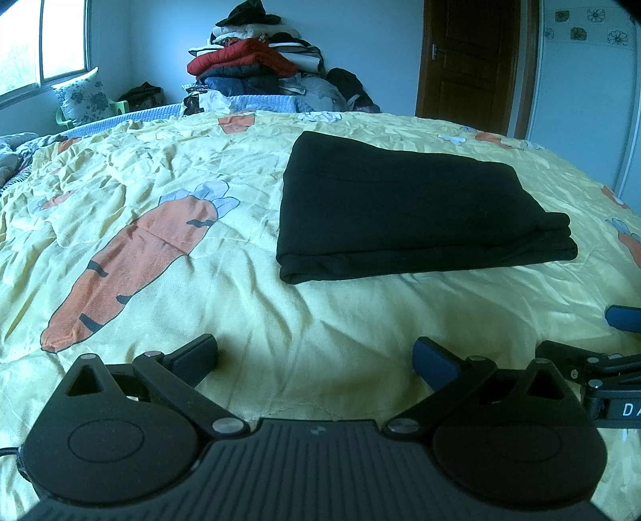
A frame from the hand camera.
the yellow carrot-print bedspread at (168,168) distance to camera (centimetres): 34.4
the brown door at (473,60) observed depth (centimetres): 172.0
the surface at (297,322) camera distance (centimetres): 15.8
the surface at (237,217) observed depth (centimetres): 24.3
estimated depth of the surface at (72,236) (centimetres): 22.0
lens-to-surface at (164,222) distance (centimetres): 24.2
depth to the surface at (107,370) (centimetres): 7.1
